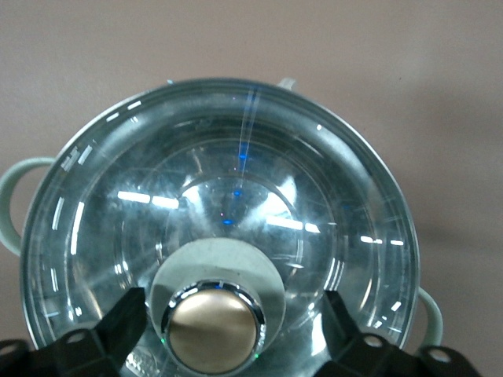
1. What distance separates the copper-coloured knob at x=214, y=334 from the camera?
~13.2 centimetres
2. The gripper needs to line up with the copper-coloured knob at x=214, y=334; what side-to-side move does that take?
0.7 centimetres to the left
